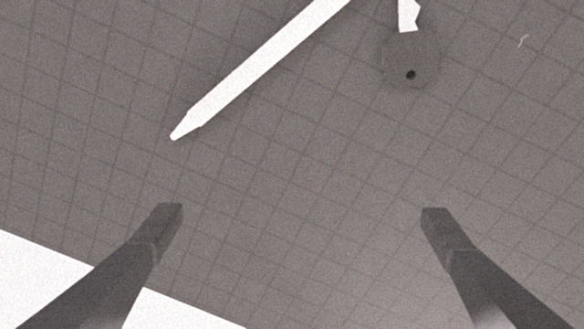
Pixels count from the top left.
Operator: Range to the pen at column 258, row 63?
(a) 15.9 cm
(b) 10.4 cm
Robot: a
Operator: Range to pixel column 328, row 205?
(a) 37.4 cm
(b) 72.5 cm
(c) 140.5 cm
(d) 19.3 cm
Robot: d
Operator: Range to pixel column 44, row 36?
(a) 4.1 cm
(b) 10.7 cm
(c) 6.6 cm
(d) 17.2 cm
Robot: d
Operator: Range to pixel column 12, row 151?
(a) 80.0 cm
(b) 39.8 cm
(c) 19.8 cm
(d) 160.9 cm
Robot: c
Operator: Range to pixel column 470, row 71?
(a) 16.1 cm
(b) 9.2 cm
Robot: a
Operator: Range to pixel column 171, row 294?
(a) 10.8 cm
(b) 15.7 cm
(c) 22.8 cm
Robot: c
